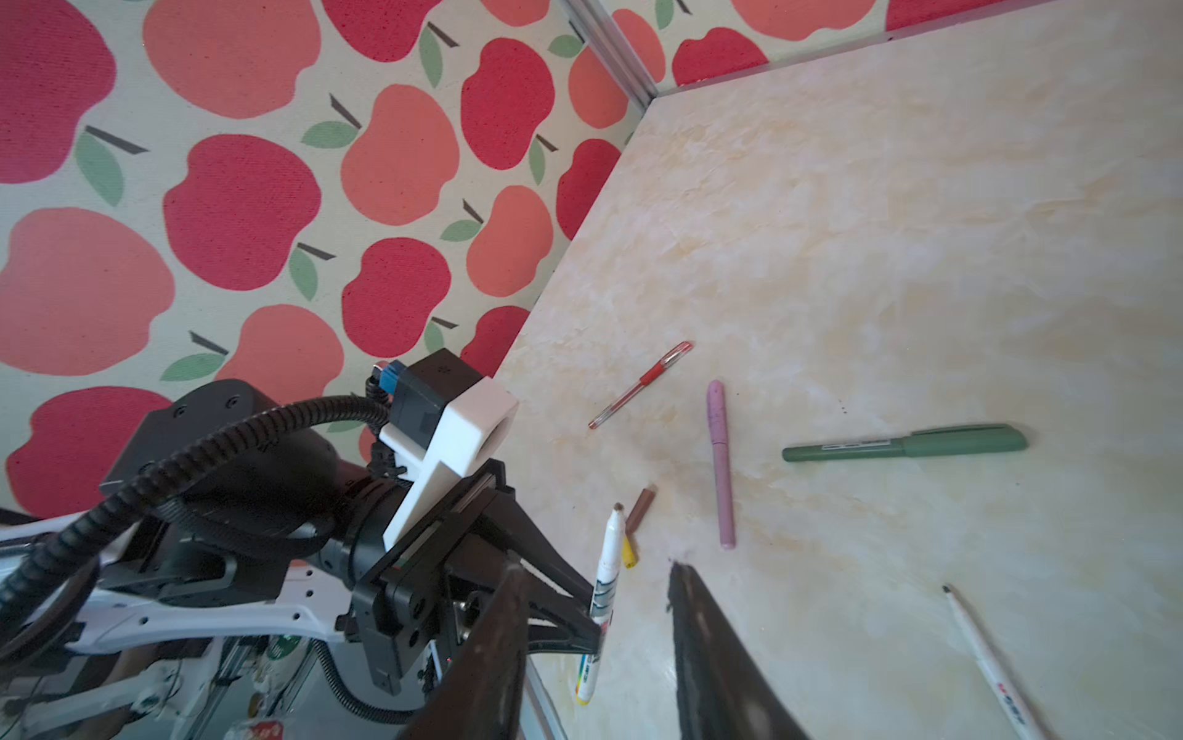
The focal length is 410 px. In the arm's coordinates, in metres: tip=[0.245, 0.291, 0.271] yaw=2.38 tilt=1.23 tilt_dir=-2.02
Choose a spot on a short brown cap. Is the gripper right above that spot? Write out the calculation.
Short brown cap: at (642, 509)
Going straight down, the gripper lands at: (871, 644)
Gap right in the picture ≈ -0.158 m
Gap up in the picture ≈ 0.108 m
Picture right, in the arm's axes = (cos(yaw), sin(yaw)) = (cos(2.38), sin(2.38)) = (-0.724, 0.690)
Picture up, in the arm's axes = (-sin(yaw), cos(yaw)) = (-0.690, -0.724)
Move = gap right · picture right + gap up · picture up = -0.158 · (-0.724, 0.690) + 0.108 · (-0.690, -0.724) = (0.040, -0.187) m
Target = tip + move = (0.245, 0.291) + (0.040, -0.187) = (0.285, 0.104) m
Length of the move = √(0.040² + (-0.187)²) = 0.191 m
Lined up (within 0.02 m)? 0.191 ≥ 0.02, so no
